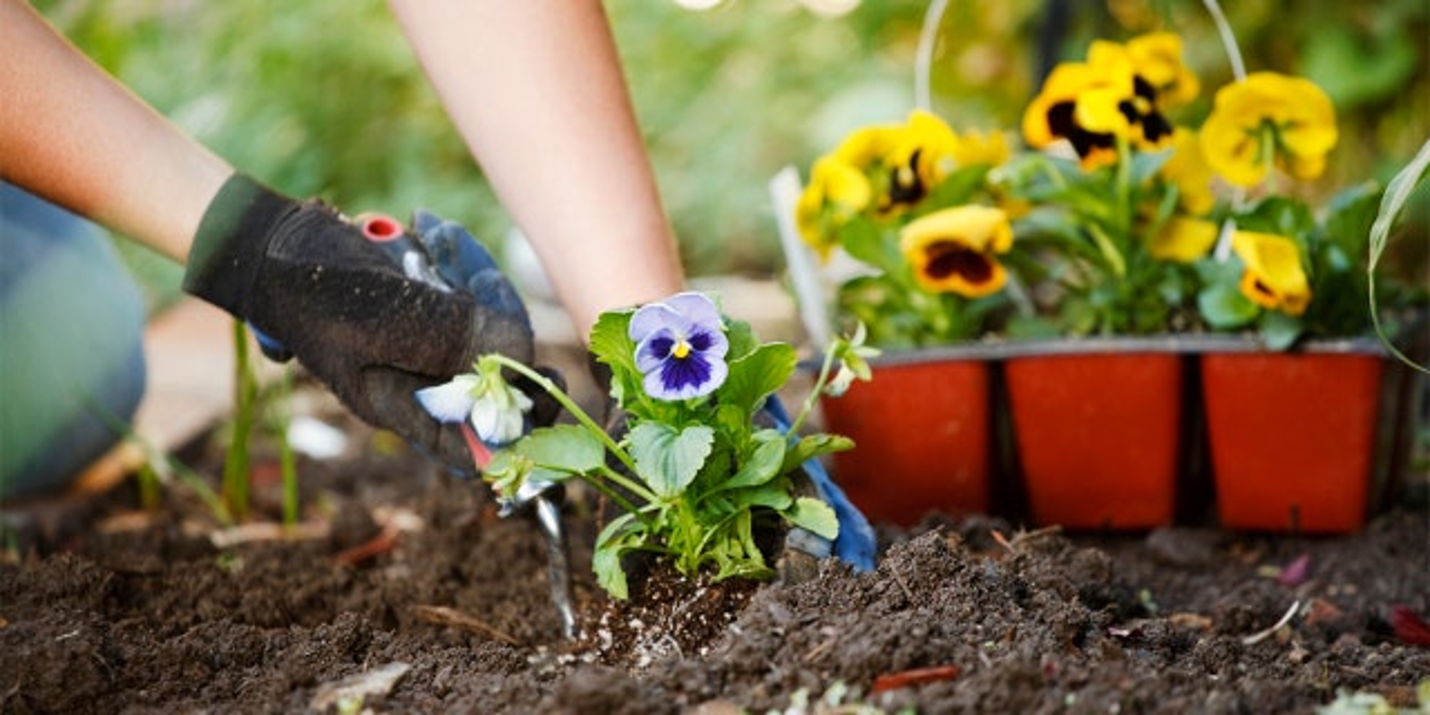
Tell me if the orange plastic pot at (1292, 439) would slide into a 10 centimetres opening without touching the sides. Yes
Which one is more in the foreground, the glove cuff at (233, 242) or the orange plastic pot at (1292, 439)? glove cuff
